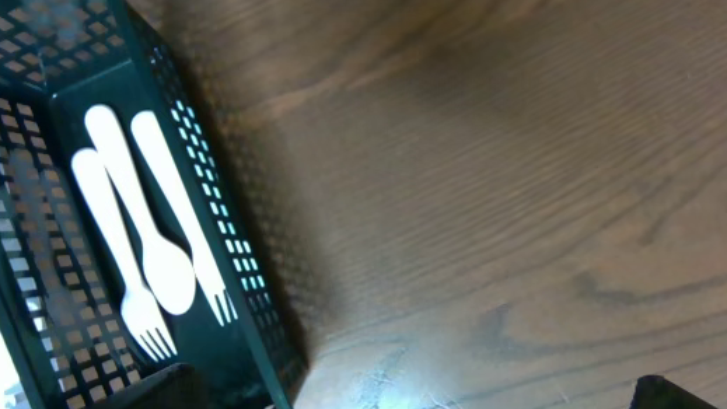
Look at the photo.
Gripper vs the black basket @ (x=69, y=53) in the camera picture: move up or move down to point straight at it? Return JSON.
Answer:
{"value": "up"}
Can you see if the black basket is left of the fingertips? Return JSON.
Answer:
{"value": true}
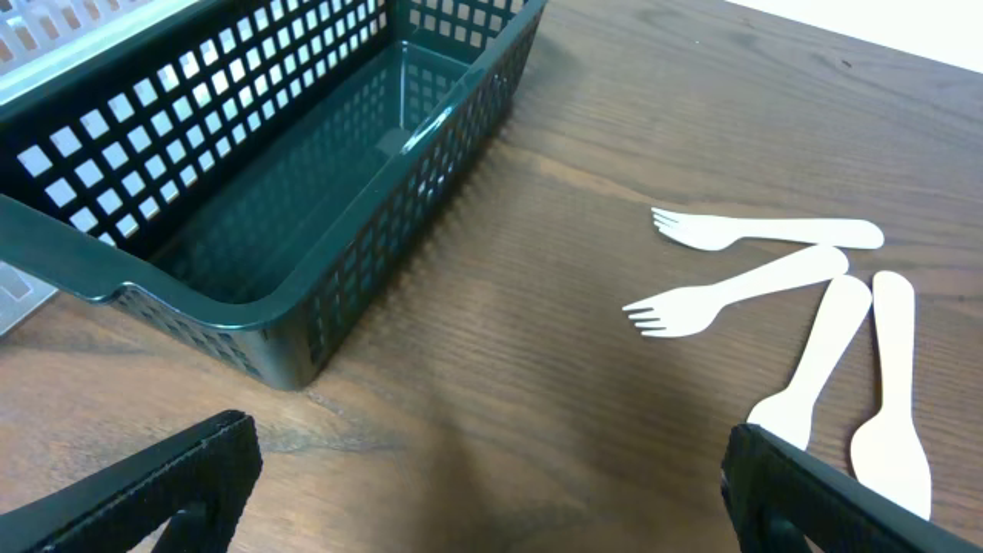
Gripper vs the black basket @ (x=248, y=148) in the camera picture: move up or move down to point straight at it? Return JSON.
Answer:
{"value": "up"}
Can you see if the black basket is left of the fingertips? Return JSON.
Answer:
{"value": true}
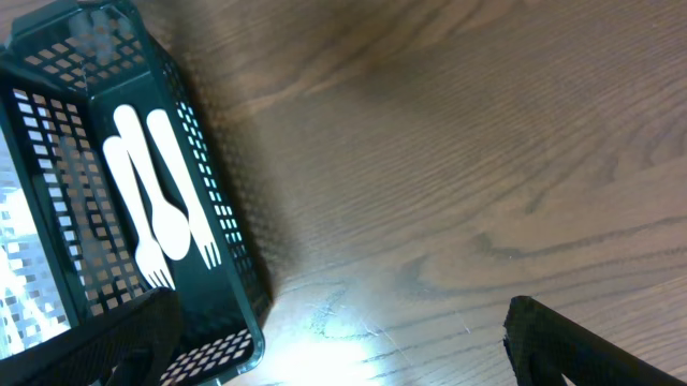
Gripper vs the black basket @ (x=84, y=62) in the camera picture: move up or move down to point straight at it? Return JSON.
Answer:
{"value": "up"}
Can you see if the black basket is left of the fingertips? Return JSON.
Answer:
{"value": true}
